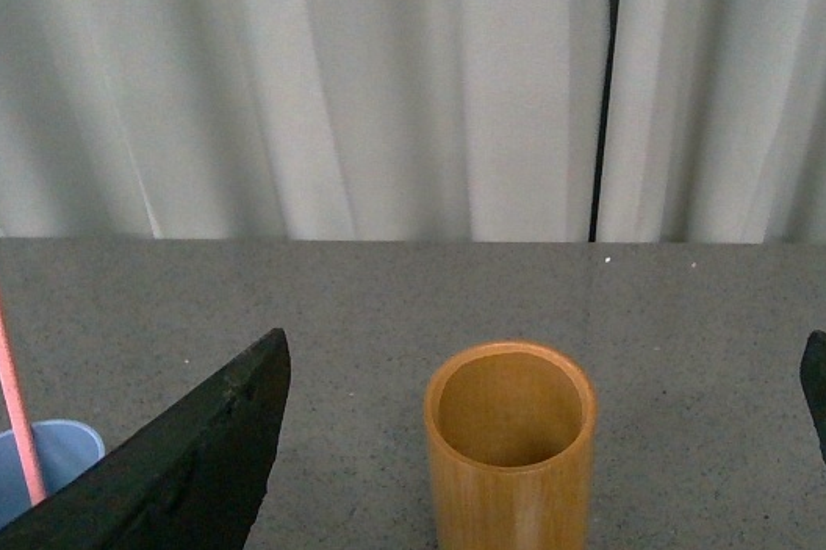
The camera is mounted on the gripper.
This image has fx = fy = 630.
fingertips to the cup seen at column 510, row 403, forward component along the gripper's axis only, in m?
About 0.159 m, forward only.
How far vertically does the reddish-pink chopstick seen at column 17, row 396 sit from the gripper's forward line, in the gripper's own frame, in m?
I'd say 0.155 m down.
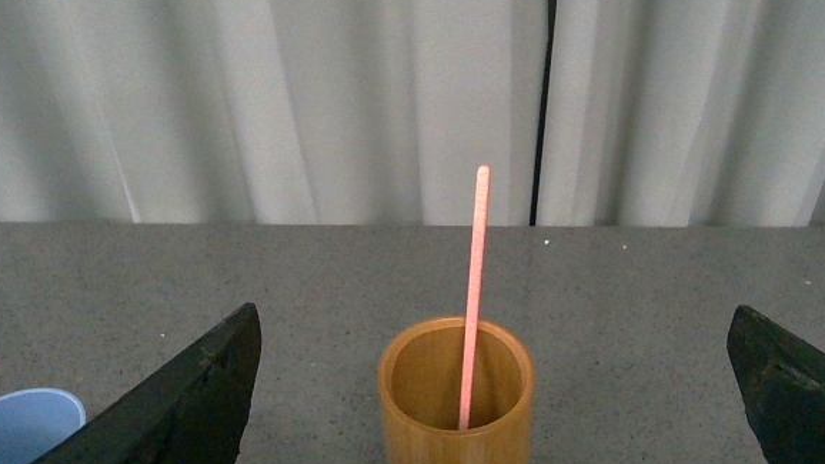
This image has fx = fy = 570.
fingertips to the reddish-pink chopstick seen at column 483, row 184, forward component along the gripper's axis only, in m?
About 0.193 m, forward only.
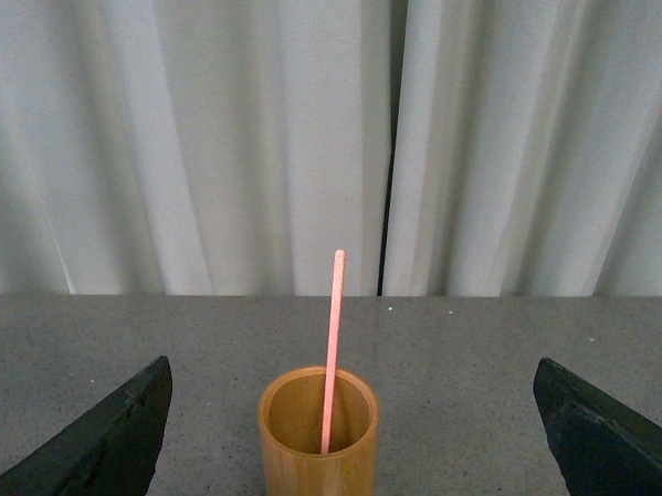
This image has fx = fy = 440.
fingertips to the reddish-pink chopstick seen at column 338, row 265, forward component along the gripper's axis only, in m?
About 0.194 m, forward only.
